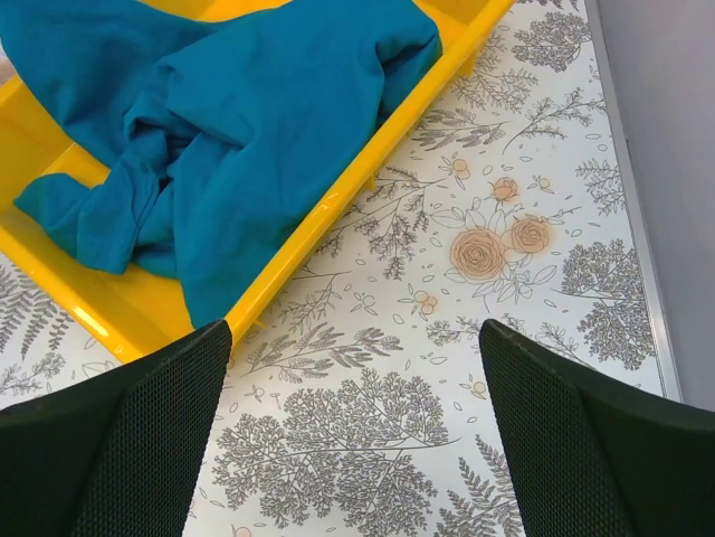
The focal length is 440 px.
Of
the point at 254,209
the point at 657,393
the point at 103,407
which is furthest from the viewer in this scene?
the point at 657,393

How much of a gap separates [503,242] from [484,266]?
24 mm

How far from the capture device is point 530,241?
0.316m

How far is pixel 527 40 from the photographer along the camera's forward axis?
1.185 ft

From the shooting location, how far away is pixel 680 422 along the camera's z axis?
66 mm

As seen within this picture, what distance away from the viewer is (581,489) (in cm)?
8.3

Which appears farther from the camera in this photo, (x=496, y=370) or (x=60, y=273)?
(x=60, y=273)

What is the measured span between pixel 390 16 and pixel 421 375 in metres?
0.241

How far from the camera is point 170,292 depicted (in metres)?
0.318

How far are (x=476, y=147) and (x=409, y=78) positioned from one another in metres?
0.076

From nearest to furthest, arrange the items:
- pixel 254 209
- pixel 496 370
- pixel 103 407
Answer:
pixel 103 407
pixel 496 370
pixel 254 209

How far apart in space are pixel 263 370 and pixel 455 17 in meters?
0.324

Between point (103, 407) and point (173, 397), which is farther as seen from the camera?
point (173, 397)

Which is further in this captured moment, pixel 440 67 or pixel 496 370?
pixel 440 67

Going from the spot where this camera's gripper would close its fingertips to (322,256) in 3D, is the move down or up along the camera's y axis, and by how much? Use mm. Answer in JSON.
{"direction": "up", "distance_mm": 31}

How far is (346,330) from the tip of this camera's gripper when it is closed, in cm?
15.8

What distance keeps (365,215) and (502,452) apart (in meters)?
0.186

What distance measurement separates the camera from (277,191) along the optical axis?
260mm

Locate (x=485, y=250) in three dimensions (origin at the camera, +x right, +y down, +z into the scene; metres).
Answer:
(0.092, -0.017, 0.316)

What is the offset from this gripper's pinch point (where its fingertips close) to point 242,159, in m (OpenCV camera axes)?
(-0.066, -0.086, 0.109)

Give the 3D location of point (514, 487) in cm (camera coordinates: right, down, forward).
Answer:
(4.3, 5.9, 11.9)

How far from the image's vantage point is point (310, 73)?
11.66 inches

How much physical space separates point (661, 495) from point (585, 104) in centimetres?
35.4

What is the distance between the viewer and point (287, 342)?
30.6 centimetres

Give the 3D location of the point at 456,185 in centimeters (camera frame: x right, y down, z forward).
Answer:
(7.4, -6.6, 33.1)

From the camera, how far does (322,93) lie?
0.942 feet

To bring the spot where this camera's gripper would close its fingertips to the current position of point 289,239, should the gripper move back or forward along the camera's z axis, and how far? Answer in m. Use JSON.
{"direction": "forward", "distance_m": 0.109}
